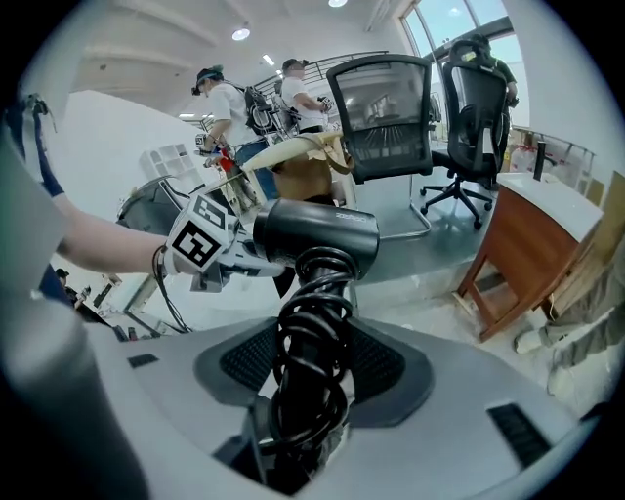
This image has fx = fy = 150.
### Next, the distance between the barrel seen at (317,235) and the surface at (319,315). Roughly is fine.
6 centimetres

### which is deeper the surface at (250,179) or the barrel seen at (317,235)
the surface at (250,179)

### What's the depth to the surface at (322,183)? Roughly is fine.
60 centimetres

### What is the depth value of the surface at (319,315)? Roughly is fine.
10 centimetres

### Assess if the surface at (433,202) is at a larger distance from the camera than the surface at (367,221). (Y/N)
Y

### Determine whether the surface at (383,129) or the surface at (279,218) is closer to the camera.
the surface at (279,218)

### Could you work out the distance between the surface at (250,179) and the surface at (433,202)? Roughly is fine.
125 centimetres

